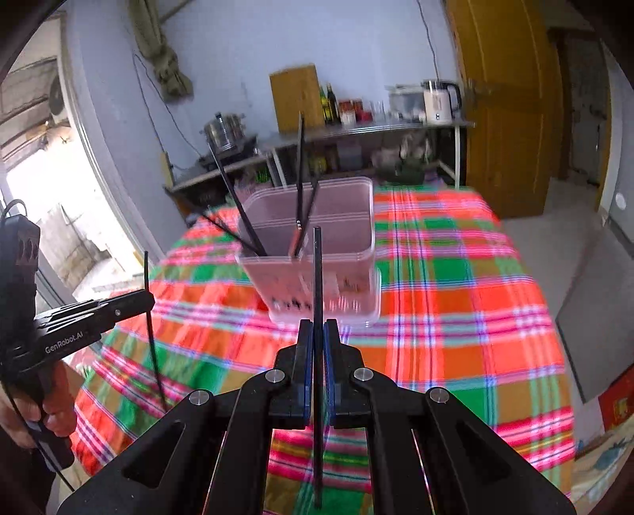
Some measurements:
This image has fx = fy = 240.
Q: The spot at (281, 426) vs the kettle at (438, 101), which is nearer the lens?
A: spot at (281, 426)
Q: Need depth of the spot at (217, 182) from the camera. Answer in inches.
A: 57.3
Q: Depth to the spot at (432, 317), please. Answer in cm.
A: 26.3
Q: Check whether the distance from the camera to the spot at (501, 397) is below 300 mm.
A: Yes
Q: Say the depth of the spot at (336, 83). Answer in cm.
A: 126.0
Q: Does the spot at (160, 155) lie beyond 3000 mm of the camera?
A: No
